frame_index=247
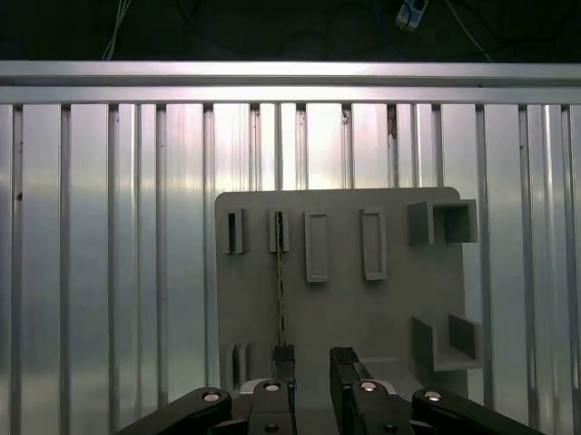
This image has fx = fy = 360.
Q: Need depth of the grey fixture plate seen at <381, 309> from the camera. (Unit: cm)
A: 29.7
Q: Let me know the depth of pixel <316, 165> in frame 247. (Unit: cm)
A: 30.8
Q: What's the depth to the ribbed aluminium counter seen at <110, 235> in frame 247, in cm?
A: 30.0
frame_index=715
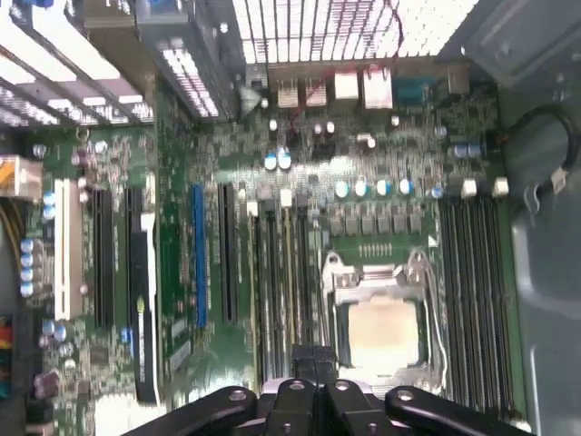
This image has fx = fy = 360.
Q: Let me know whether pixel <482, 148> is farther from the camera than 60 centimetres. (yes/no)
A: no
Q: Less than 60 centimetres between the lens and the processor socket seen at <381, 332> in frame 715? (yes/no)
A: yes
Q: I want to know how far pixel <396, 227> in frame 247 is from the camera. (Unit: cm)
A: 30.0
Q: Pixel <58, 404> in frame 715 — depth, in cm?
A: 22.8
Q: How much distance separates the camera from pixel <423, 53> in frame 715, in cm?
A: 20.4
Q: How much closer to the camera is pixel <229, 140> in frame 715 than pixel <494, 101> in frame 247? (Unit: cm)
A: 7.5
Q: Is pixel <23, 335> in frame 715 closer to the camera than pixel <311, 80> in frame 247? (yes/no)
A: yes
